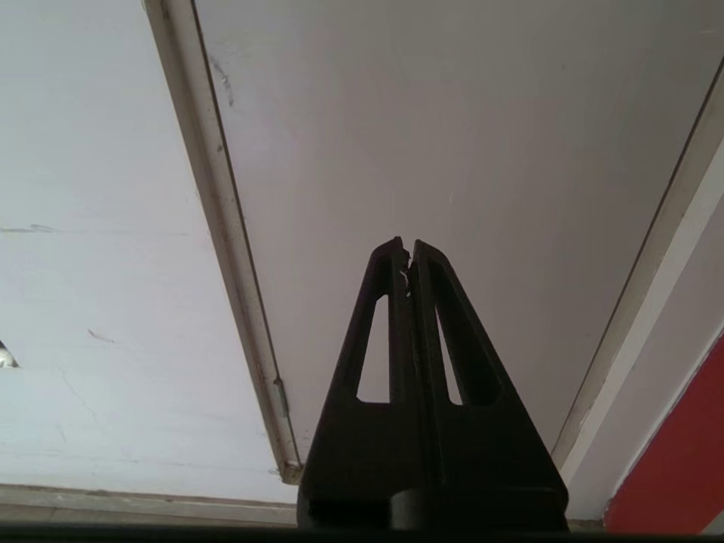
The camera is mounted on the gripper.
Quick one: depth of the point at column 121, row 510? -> 114.0 cm.
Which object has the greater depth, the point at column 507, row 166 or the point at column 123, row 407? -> The point at column 123, row 407.
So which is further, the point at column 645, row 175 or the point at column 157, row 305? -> The point at column 157, row 305.
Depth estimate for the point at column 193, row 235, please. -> 61.5 cm.
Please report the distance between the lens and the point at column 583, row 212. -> 58.3 cm.
